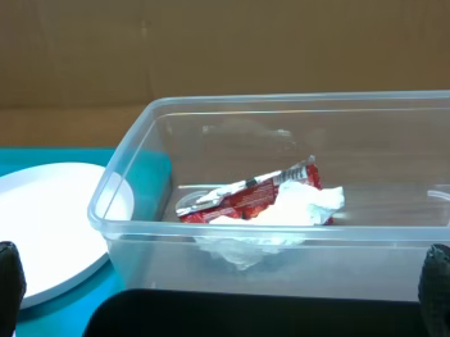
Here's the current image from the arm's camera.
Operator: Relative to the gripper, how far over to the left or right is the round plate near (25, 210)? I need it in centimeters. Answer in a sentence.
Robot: Laterally, the round plate near (25, 210) lies away from the gripper tips by 19.5 centimeters left.
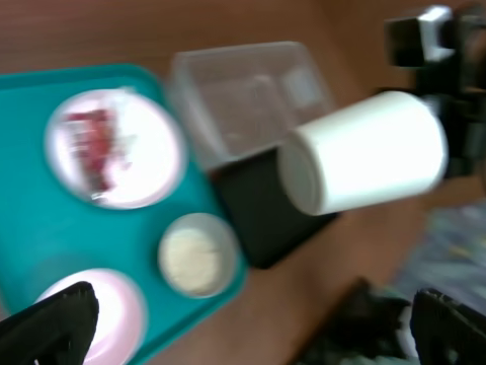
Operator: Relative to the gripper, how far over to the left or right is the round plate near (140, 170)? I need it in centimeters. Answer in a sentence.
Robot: Laterally, the round plate near (140, 170) lies away from the gripper tips by 17.4 centimeters left.
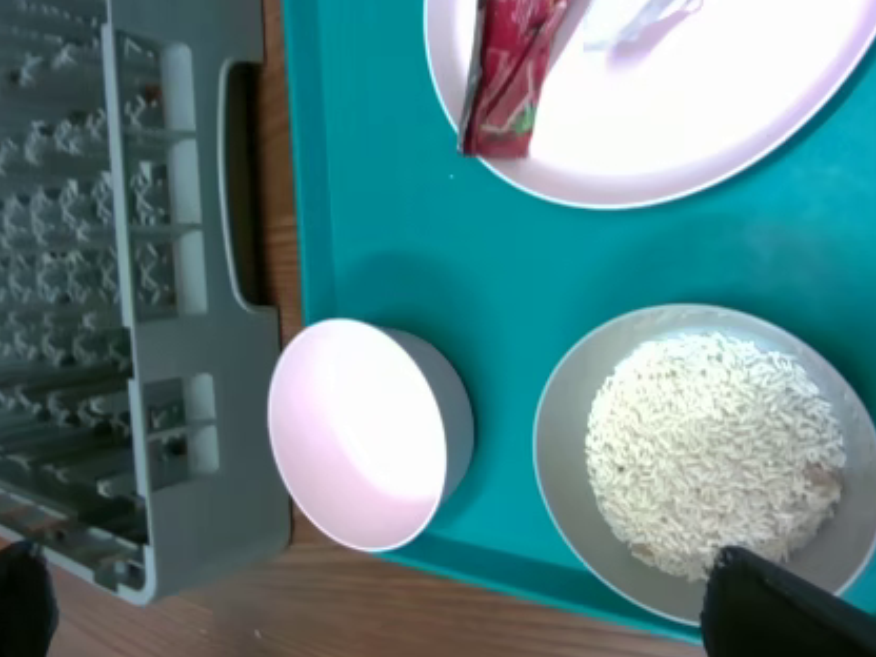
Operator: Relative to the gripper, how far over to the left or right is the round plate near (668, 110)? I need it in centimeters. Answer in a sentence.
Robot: Laterally, the round plate near (668, 110) lies away from the gripper tips by 11.7 centimeters right.
